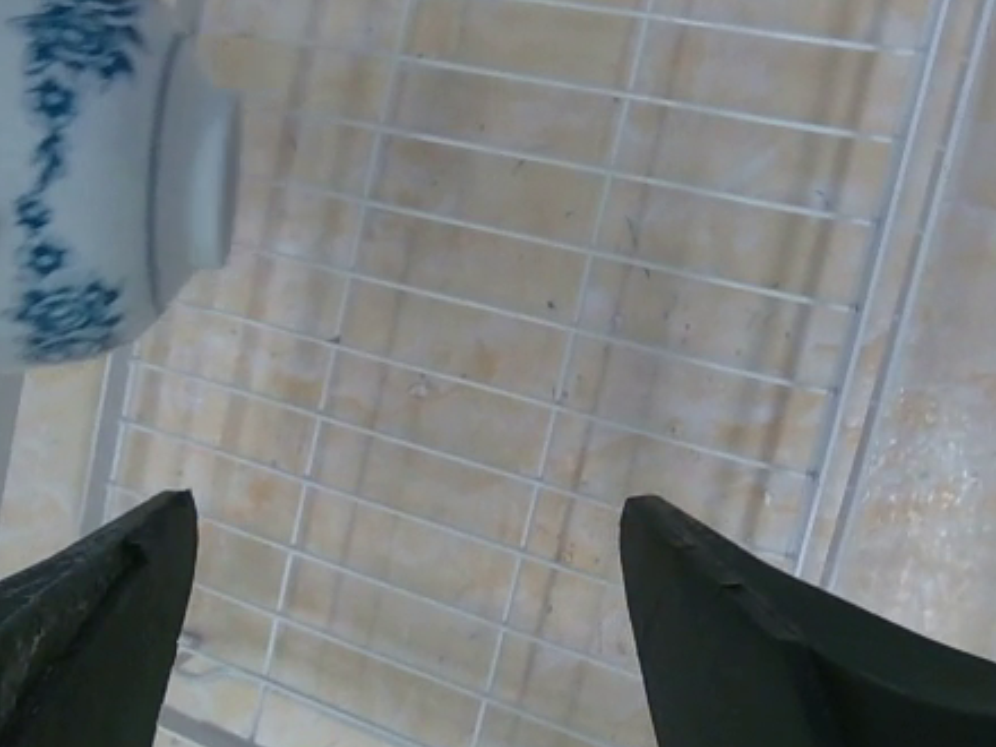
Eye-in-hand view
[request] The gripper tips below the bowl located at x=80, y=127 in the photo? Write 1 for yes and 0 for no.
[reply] 1.
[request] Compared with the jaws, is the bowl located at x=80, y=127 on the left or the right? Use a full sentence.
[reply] Horizontally, the bowl located at x=80, y=127 is offset from the gripper to the left.
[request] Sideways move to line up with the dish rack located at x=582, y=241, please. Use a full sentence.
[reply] In the left-right direction, the dish rack is displaced from the claw by 6.3 centimeters to the right.
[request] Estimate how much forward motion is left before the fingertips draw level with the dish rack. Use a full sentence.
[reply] Along the tool axis, the dish rack sits beyond the tool tip by 18.1 centimeters.
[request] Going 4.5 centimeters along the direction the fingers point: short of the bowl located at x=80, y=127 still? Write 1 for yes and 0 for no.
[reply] 1
